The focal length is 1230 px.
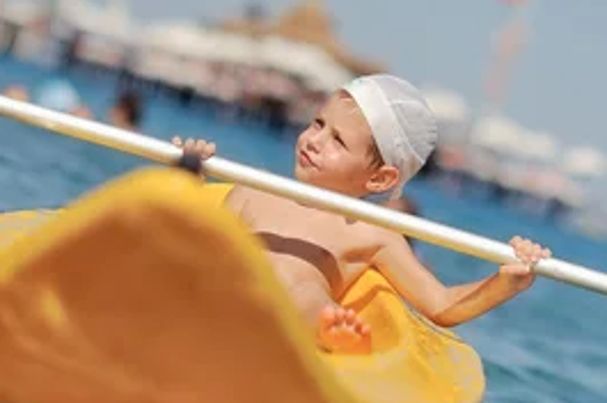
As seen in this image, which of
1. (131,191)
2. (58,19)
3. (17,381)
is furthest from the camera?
(58,19)

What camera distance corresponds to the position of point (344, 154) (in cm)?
395

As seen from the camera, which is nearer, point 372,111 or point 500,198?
point 372,111

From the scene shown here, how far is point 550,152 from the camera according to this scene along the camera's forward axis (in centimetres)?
6079

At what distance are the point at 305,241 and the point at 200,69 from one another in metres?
56.0

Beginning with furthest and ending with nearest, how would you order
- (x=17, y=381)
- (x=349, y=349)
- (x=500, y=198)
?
(x=500, y=198), (x=349, y=349), (x=17, y=381)

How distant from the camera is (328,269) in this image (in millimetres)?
4070

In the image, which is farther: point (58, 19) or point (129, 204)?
point (58, 19)

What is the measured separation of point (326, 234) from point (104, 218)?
5.16 feet

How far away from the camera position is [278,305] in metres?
2.72

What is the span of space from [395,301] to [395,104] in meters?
0.79

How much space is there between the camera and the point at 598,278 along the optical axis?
3900 mm

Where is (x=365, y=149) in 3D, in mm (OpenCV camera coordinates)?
(199, -165, 3948)

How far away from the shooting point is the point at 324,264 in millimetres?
4035

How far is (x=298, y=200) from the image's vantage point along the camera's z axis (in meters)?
3.67

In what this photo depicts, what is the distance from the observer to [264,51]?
5060 cm

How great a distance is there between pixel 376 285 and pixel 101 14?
52845 millimetres

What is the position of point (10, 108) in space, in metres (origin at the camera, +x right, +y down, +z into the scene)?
(-0.96, -0.30, 4.06)

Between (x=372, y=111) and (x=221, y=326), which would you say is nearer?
(x=221, y=326)

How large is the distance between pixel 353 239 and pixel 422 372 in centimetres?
51

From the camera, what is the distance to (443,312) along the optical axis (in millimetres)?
4127

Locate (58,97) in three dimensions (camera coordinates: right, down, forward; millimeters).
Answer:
(-2866, -1221, 14527)

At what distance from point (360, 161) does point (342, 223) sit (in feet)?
0.92
